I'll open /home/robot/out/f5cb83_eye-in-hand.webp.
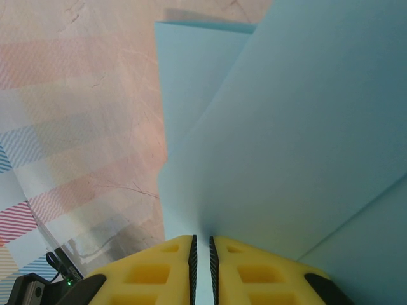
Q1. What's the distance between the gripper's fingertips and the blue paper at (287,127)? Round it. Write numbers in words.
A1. Two inches.

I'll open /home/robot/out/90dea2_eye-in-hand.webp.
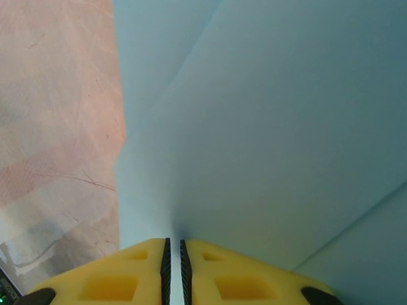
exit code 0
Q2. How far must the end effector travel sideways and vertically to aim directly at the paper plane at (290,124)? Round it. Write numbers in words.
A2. Right by one inch; up by two inches.

